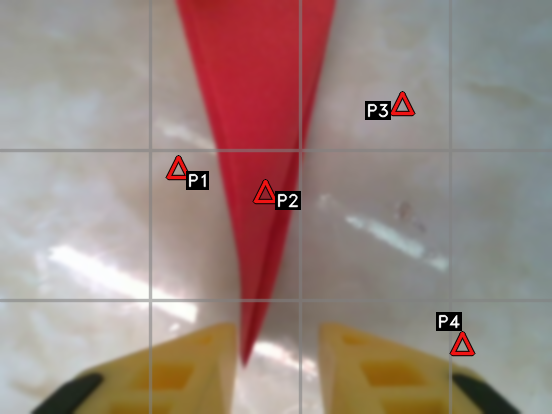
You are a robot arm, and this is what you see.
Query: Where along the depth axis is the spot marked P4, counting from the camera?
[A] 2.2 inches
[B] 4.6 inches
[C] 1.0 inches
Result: B
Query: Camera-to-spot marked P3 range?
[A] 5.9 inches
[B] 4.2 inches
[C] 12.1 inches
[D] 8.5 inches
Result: B
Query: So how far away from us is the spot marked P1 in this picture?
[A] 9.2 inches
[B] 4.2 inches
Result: B
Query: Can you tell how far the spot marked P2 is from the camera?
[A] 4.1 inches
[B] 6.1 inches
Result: A
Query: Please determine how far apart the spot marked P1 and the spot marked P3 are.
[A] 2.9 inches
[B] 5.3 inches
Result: A
